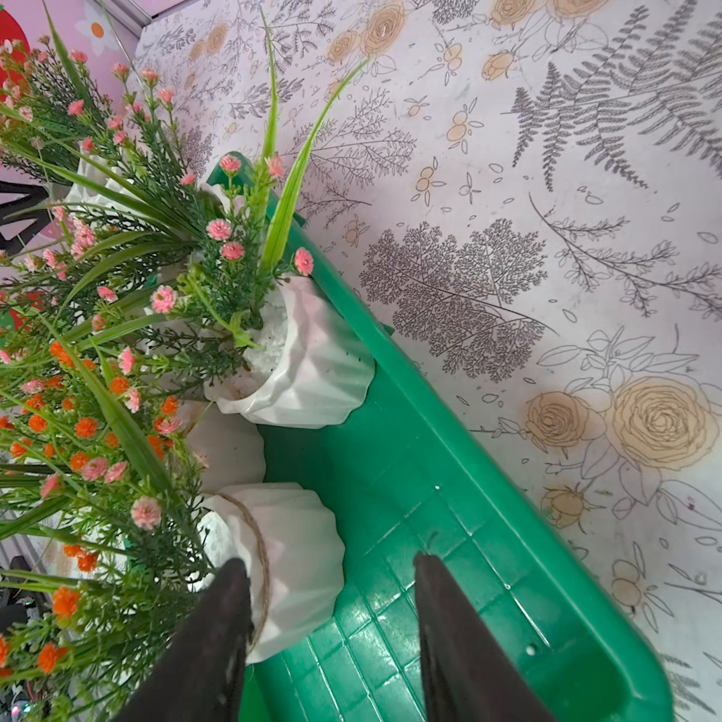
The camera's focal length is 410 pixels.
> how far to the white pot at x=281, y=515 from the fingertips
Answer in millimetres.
148
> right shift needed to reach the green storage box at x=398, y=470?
Yes.
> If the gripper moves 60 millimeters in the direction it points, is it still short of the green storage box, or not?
Yes.
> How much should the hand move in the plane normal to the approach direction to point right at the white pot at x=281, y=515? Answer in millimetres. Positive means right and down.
(-29, 96)
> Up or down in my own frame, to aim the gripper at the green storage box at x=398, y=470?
down
